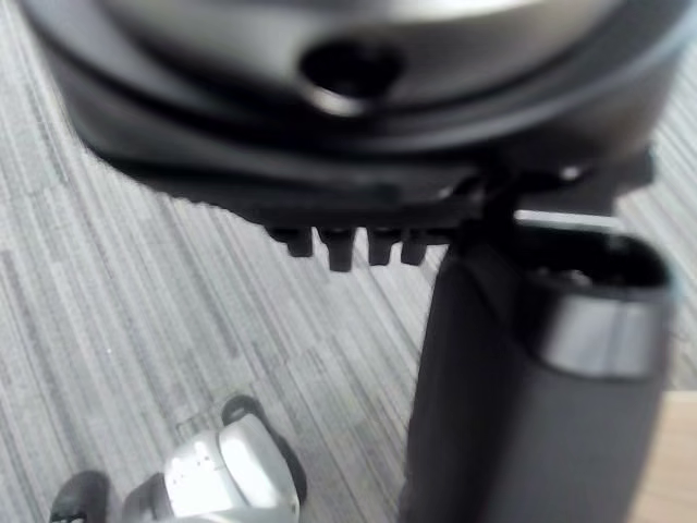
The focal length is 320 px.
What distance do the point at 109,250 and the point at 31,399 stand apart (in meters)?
0.258

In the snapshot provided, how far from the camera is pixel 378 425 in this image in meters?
0.608

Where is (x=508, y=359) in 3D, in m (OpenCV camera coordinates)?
(0.023, 0.012, 0.052)

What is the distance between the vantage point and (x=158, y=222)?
0.609 metres

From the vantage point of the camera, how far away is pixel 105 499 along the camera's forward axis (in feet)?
1.557

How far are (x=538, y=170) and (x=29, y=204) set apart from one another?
809 mm

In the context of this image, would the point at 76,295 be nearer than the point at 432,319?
No

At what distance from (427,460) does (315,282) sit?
606mm

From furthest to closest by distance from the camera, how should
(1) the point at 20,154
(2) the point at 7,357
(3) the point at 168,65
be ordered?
(1) the point at 20,154 → (2) the point at 7,357 → (3) the point at 168,65

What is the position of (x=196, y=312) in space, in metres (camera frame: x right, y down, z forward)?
(-0.301, 0.052, 0.583)

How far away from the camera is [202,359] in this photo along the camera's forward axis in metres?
0.565

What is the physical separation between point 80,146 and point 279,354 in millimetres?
554

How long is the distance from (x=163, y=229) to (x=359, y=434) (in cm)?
52.7

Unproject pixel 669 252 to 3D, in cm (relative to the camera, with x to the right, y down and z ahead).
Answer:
(87.2, -9.0, 92.5)

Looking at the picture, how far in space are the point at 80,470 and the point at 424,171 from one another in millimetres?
676

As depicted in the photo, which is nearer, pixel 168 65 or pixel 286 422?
pixel 168 65

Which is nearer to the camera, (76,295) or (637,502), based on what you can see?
(637,502)

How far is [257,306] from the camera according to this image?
613 mm

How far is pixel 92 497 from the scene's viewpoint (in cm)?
44.7

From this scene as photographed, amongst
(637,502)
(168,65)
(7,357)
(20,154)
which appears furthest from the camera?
(20,154)

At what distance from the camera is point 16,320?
0.511 metres

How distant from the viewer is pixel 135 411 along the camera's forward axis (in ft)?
1.706

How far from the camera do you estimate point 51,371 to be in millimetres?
505
